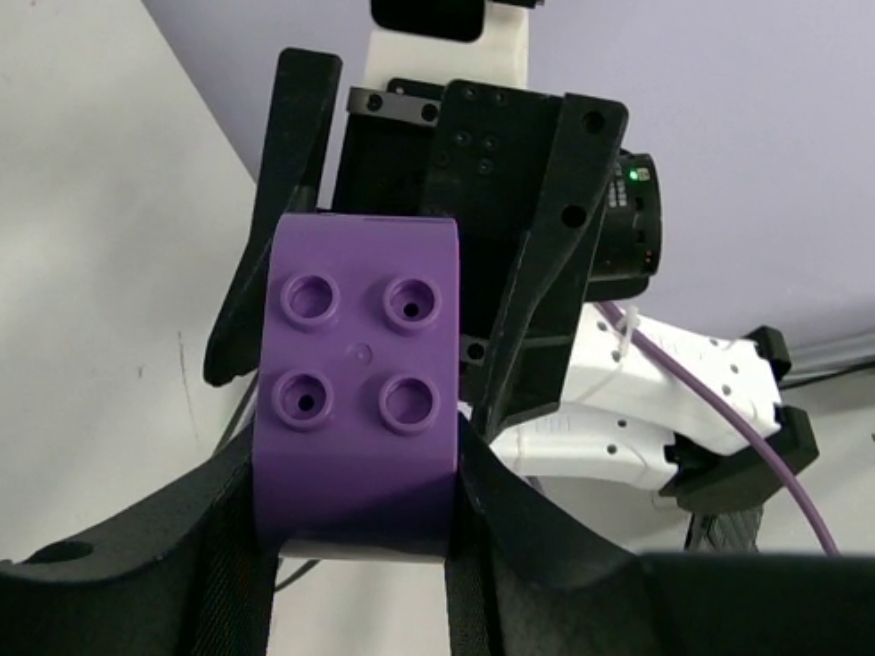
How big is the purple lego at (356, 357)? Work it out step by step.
True span: about 5.7 cm
Edges: (353, 556), (359, 217)
Span in pixels = sqrt((359 - 353)^2 + (556 - 217)^2) = 339 px
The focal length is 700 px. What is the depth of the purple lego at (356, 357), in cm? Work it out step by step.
Depth = focal length * true span / span in pixels = 700 * 5.7 / 339 = 11.8 cm
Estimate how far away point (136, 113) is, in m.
0.57
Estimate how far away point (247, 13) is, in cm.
63.6
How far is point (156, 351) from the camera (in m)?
0.53
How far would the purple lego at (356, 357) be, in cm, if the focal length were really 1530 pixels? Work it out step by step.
Depth = focal length * true span / span in pixels = 1530 * 5.7 / 339 = 25.7 cm
